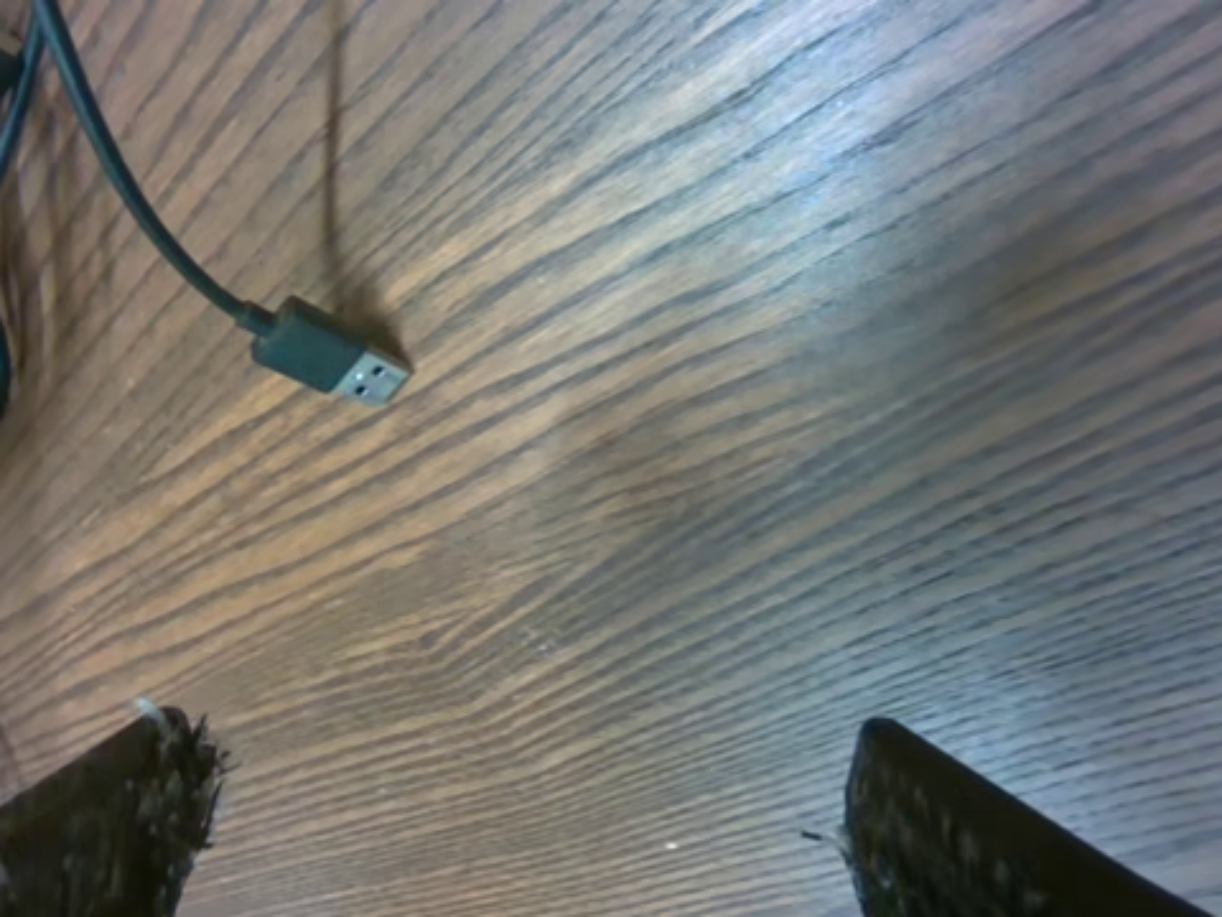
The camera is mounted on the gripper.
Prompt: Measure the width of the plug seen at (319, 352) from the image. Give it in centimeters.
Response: 1.5

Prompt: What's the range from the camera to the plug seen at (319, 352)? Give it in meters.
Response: 0.168

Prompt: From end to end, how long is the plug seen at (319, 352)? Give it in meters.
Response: 0.032

